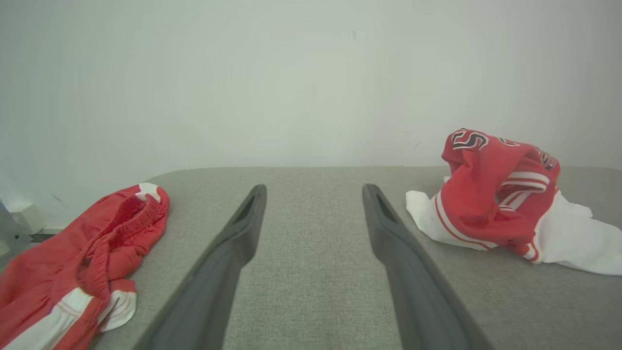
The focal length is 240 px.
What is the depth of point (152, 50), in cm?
50.9
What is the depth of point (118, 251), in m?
0.23
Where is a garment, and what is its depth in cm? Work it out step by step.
Location: (482, 191)
Edges: (510, 248), (534, 146)
Size in the image = sqrt((534 - 510)^2 + (248 - 146)^2) = 105 px
Actual size: about 10.9 cm
Distance from the camera = focal length * actual size / size in the image = 240 * 10.9 / 105 = 24.9 cm
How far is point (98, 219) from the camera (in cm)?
29.6
